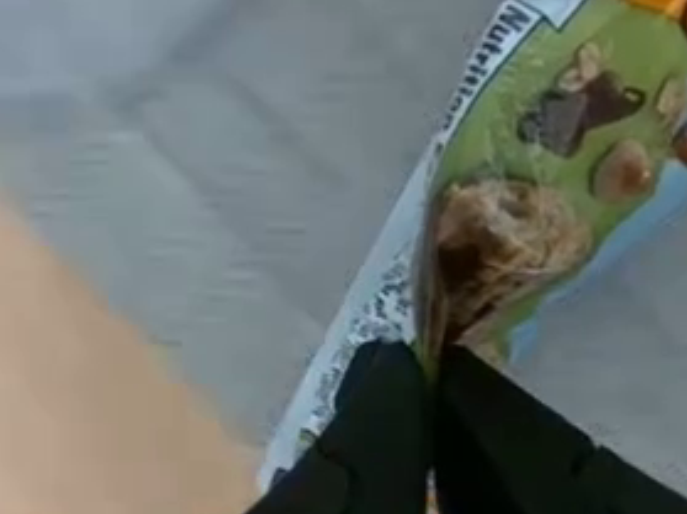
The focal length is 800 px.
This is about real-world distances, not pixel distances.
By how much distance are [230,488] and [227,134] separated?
62 mm

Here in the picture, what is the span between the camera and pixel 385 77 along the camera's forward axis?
120mm

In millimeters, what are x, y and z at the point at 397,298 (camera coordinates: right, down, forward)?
(7, 5, 106)

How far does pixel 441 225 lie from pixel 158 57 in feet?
0.176

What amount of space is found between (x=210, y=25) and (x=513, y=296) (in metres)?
0.061

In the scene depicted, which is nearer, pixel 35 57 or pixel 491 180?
pixel 491 180

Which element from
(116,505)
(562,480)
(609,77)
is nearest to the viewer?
(562,480)

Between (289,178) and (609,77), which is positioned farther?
(289,178)

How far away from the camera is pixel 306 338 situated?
132 mm

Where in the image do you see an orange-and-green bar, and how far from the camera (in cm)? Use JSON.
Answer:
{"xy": [641, 65], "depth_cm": 9.7}

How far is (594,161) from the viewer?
0.099 meters

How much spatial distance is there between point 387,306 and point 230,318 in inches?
1.40

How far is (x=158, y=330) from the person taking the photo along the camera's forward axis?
0.135 metres

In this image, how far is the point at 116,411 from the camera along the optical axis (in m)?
0.140

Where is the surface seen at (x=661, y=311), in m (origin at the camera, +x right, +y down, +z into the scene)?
(0.050, 0.008, 0.124)

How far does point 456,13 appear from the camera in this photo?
116 millimetres

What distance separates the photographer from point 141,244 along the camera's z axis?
0.431 ft

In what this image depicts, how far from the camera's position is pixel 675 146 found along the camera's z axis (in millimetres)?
99
